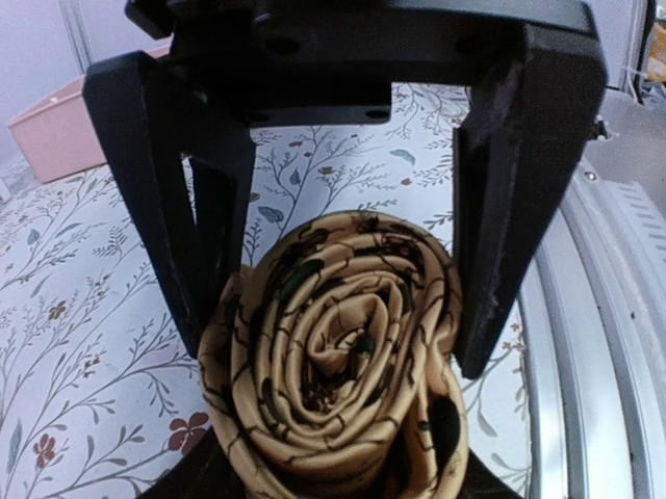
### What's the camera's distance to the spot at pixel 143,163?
65 millimetres

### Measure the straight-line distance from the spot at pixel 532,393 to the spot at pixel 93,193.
344 millimetres

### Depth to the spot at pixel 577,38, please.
45 millimetres

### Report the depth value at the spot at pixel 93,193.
268 millimetres

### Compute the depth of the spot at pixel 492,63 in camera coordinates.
63 millimetres

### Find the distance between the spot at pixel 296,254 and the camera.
89 millimetres

